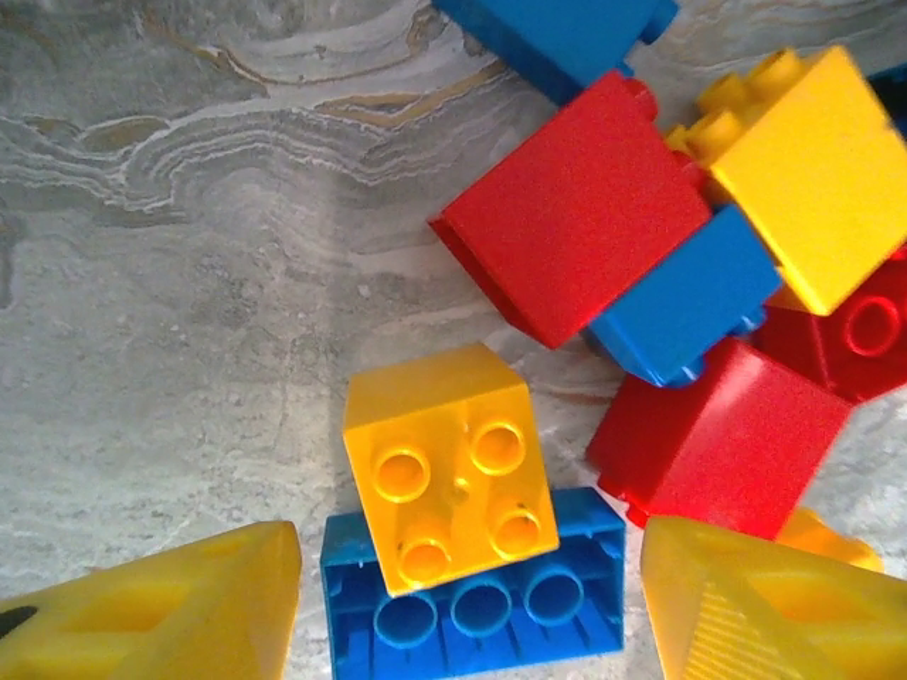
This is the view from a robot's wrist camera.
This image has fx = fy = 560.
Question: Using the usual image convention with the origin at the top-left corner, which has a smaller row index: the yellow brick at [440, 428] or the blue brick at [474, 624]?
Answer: the yellow brick

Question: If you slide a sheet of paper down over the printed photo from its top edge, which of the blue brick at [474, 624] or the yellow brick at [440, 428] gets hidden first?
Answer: the yellow brick

